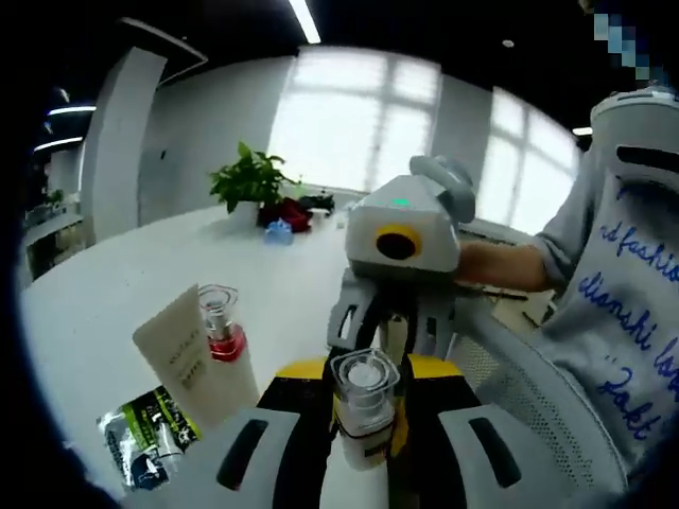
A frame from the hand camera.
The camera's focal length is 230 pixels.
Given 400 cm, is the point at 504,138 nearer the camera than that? Yes
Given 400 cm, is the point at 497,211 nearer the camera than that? Yes
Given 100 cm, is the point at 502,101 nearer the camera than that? No
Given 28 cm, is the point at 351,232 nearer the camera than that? Yes
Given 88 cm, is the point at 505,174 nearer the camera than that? No
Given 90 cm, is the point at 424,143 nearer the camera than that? No
